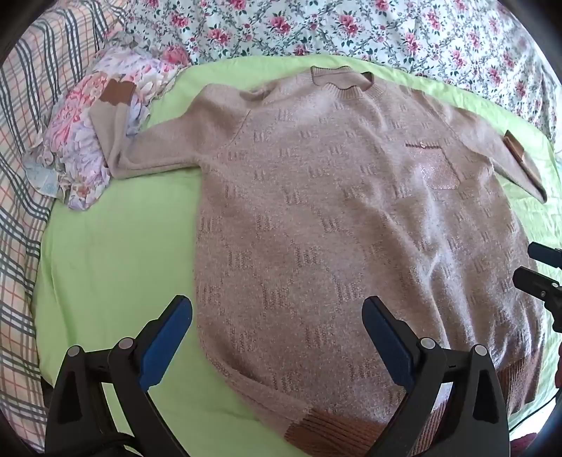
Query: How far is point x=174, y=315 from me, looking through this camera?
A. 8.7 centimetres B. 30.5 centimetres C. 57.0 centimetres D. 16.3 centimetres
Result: A
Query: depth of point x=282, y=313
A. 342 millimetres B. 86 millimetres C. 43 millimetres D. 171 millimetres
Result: D
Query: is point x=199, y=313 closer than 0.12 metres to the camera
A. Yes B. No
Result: B
